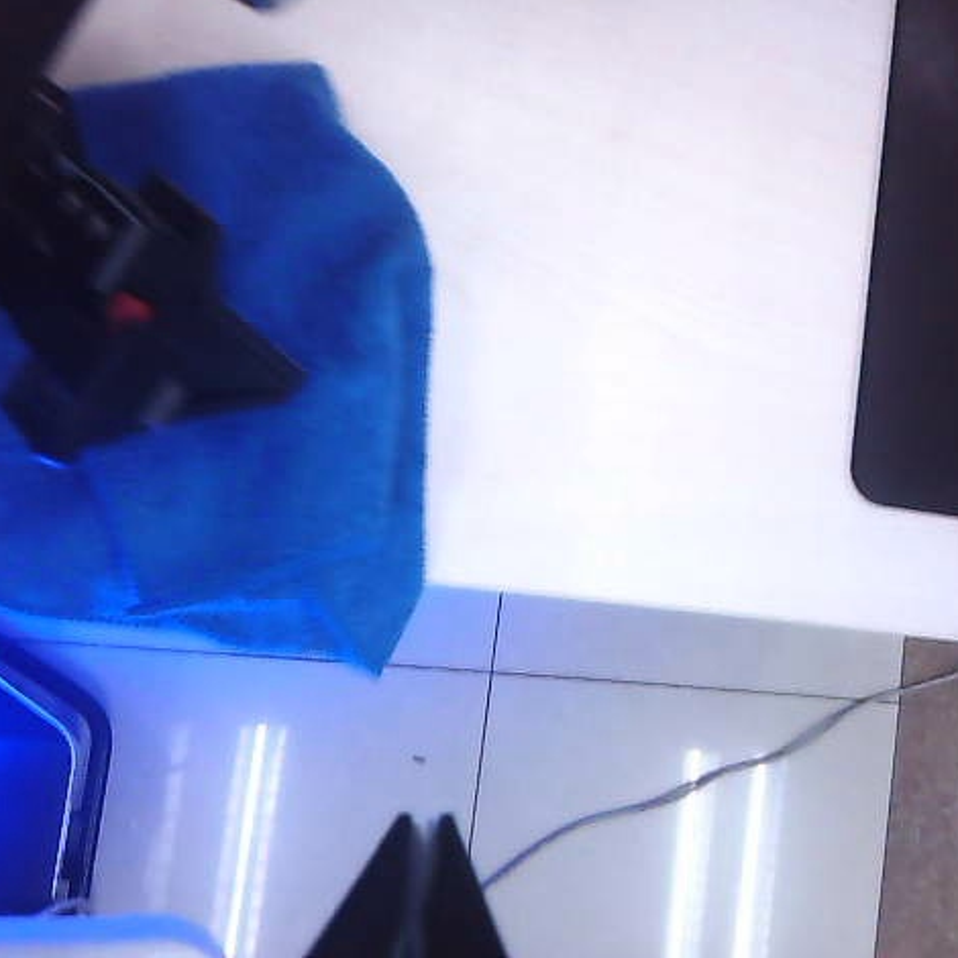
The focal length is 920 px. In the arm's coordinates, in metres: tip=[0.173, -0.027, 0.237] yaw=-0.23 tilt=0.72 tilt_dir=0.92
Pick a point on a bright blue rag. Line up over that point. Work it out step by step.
Bright blue rag: at (249, 528)
Spot straight below the gripper: (265, 636)
Offset right in the picture ~ -0.008 m
Offset up in the picture ~ 0.034 m
Picture right, in the arm's axes = (cos(yaw), sin(yaw)) = (cos(-0.23), sin(-0.23)) = (0.974, -0.228)
Picture up, in the arm's axes = (-sin(yaw), cos(yaw)) = (0.228, 0.974)
Move = offset right * picture right + offset up * picture up = -0.008 * (0.974, -0.228) + 0.034 * (0.228, 0.974) = (0.000, 0.035) m
Goal = tip + move = (0.173, -0.027) + (0.000, 0.035) = (0.173, 0.008) m
Length of the move = sqrt(0.000**2 + 0.035**2) = 0.035 m
Lined up before moving (within 0.02 m)? 0.035 >= 0.02, so no
